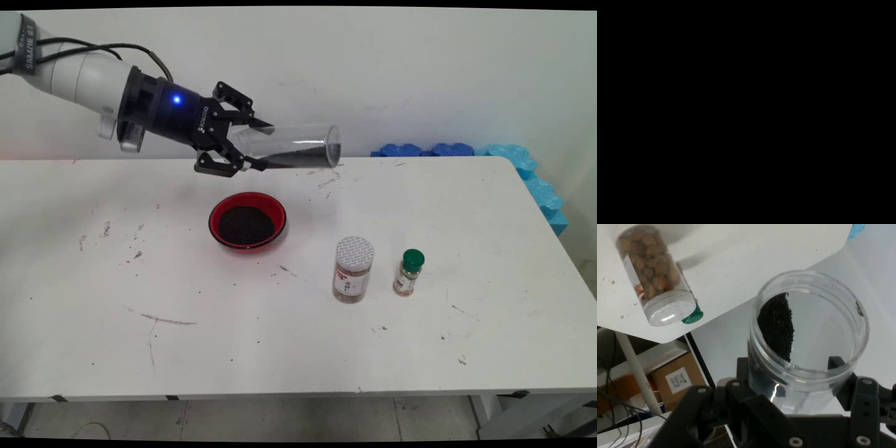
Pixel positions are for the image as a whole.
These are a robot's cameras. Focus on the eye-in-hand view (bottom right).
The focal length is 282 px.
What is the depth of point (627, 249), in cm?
36.6
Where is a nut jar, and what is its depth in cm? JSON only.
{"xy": [655, 280], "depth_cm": 35.6}
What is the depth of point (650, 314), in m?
0.352
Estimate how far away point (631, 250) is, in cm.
36.4
